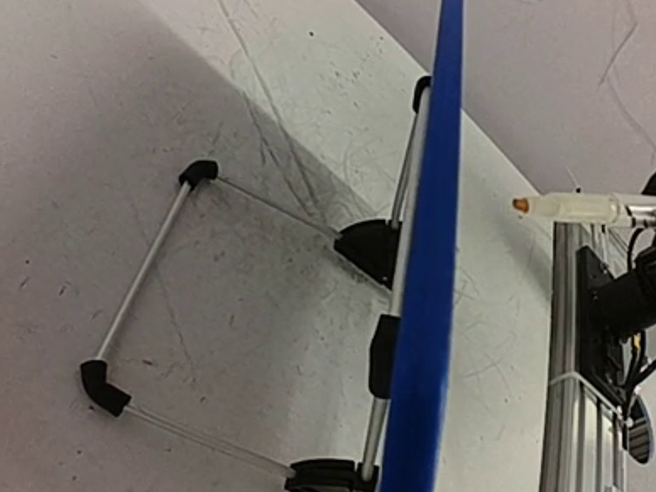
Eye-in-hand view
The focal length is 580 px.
Prompt: At what distance from the camera does point (303, 166) appear in meters? Answer in a sentence.
Response: In this image, the depth of point (303, 166) is roughly 0.390m.

Prompt: Calculate the distance from point (178, 452) to point (648, 462). Use meters. Answer in a sentence.
Response: Measured in 3D, the distance from point (178, 452) to point (648, 462) is 0.478m.

Prompt: Point (646, 154) vs point (257, 470), which is nearer the lens? Answer in a sentence.
Response: In the comparison between point (646, 154) and point (257, 470), the closer to the camera is point (257, 470).

Prompt: Does the camera see point (504, 76) from a shorter distance than point (295, 191)?
Response: no

Prompt: How far does the camera sit from point (178, 452) in meters? Answer in a sentence.
Response: Along the camera's viewing axis, point (178, 452) is 0.235m out.

Prompt: In this picture, how far from the camera is point (648, 462) in meters? Answer in a sentence.
Response: The scene depth at point (648, 462) is 0.488m.

